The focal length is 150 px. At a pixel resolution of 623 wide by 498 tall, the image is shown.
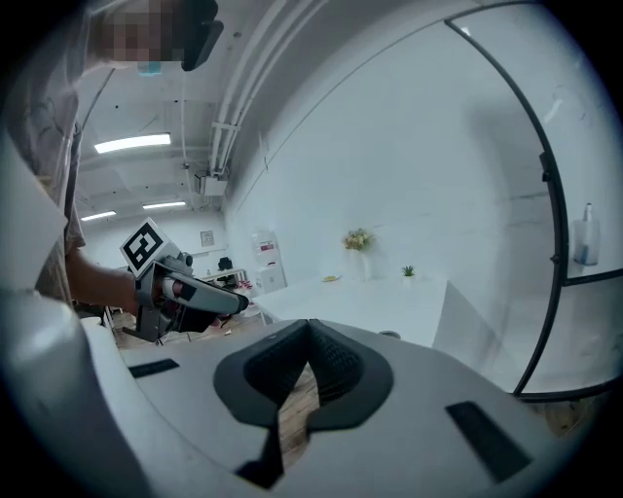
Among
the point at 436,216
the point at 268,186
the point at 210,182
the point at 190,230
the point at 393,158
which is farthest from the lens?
the point at 190,230

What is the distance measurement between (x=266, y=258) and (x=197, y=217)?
4658mm

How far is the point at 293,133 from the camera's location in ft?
4.177

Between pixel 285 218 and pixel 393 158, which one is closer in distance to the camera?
pixel 393 158

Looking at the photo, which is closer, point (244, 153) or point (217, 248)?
point (244, 153)

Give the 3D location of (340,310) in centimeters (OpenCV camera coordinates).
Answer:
(12.4, 26.1, 55.2)

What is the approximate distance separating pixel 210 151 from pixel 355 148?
301.1 centimetres

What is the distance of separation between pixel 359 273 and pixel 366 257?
0.114m

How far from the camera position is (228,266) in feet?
15.818

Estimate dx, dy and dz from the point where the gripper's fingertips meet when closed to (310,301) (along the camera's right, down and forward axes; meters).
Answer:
(0.011, 0.229, 0.612)

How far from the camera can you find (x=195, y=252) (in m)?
4.435

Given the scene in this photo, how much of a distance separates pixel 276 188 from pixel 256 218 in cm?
83.4

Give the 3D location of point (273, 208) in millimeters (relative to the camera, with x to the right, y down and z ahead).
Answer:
(-459, -473, 1788)

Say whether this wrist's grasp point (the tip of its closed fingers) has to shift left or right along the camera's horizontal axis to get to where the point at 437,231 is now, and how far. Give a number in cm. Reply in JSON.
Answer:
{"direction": "right", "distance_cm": 60.7}

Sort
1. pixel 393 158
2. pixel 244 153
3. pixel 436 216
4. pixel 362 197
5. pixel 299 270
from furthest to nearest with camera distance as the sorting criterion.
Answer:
pixel 244 153 → pixel 299 270 → pixel 362 197 → pixel 393 158 → pixel 436 216

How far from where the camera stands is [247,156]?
7.657 ft

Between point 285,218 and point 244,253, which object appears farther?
point 244,253

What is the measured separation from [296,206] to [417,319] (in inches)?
50.71

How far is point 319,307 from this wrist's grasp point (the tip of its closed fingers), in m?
0.563

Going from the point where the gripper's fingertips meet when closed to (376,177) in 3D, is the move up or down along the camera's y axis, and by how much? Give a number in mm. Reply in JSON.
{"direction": "up", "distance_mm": 447}

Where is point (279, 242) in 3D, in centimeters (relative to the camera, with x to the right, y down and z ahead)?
(-36.2, -4.0, 176.9)

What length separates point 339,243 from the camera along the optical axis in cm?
104.8

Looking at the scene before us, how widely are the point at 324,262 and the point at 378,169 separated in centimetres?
78.1

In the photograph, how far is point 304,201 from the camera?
4.244 ft

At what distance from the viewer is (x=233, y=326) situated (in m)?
2.042

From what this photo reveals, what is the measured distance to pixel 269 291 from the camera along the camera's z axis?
5.485 ft

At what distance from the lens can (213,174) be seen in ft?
8.766
